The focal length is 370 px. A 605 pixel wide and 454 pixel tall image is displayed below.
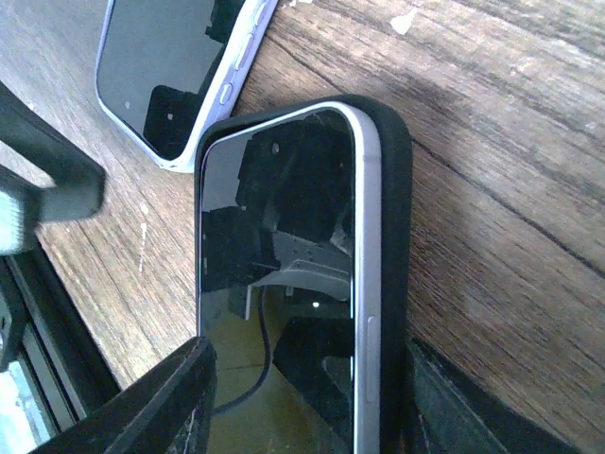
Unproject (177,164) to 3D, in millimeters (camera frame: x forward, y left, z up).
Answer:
(130, 44, 22)

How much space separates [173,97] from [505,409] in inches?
5.06

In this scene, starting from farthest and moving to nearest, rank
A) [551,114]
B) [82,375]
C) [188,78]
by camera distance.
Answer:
1. [82,375]
2. [188,78]
3. [551,114]

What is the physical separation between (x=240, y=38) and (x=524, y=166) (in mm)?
86

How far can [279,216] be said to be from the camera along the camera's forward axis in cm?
9.5

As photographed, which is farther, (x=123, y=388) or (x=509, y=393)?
(x=123, y=388)

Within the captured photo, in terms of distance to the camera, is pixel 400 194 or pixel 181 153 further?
pixel 181 153

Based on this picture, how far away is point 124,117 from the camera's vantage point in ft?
0.482

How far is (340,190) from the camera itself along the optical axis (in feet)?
0.260

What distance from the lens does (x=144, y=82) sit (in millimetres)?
138

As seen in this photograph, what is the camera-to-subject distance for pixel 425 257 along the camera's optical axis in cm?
9.3

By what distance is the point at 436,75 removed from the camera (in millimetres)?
89

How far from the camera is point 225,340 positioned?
0.115 meters

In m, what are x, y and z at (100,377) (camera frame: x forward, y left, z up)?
(0.209, 0.114, -0.086)

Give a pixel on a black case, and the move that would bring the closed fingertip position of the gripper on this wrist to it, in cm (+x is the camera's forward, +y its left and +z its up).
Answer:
(392, 237), offset (-1.7, -1.8, 3.2)

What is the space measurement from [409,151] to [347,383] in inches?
2.06

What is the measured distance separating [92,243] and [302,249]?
156mm

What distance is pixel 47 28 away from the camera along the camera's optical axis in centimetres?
21.2
